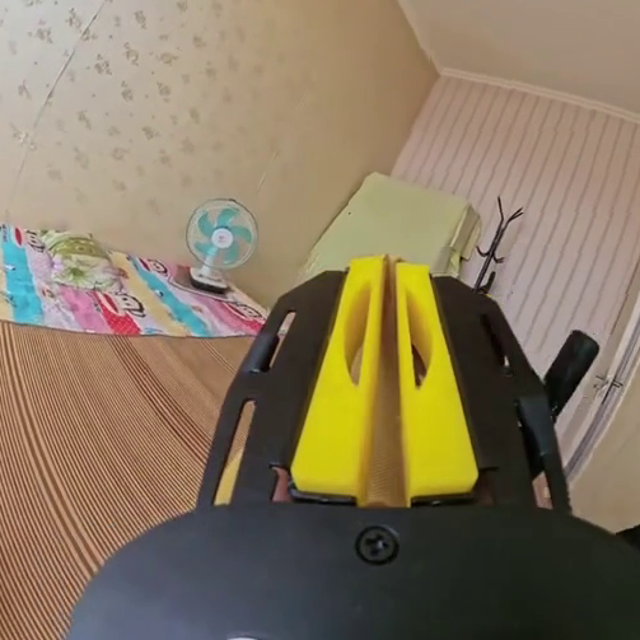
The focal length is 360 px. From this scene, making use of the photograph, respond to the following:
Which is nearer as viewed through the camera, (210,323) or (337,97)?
(210,323)

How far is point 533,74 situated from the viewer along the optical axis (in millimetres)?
2230

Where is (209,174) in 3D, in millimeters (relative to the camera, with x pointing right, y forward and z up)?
(-646, 1881, 783)

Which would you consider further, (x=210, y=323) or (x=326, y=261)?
(x=326, y=261)

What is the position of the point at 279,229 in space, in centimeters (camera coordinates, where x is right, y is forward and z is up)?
(-29.8, 248.2, 62.4)

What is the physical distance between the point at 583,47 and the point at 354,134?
1933 mm

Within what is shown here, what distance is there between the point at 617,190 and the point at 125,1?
3.483 meters

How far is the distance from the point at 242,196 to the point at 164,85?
0.819m

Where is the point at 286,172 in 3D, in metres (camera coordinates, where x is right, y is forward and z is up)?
(-0.245, 2.271, 0.969)

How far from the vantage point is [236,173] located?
200.2 centimetres

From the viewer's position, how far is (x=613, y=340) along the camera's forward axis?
198.5cm

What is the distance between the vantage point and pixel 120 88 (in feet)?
4.257

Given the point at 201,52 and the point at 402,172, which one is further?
the point at 402,172

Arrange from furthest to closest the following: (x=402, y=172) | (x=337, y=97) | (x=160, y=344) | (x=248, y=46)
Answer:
(x=402, y=172)
(x=337, y=97)
(x=248, y=46)
(x=160, y=344)

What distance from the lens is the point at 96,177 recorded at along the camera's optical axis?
4.732 ft

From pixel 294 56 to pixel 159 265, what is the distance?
1.457 m

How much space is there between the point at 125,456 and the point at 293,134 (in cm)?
208.7

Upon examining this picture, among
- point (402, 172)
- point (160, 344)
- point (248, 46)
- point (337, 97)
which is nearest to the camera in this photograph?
point (160, 344)

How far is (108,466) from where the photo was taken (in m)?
0.624

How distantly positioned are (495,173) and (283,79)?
75.30 inches

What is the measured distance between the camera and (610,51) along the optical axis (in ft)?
4.869

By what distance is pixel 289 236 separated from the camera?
258.1 centimetres

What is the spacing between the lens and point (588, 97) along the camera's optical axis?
2.103 metres
